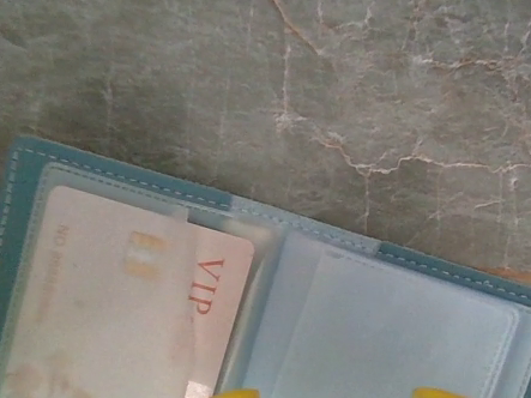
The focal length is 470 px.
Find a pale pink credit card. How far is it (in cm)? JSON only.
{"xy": [125, 321], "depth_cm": 12.7}
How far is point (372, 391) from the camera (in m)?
0.13
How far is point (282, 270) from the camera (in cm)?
12.9
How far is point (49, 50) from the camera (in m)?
0.13
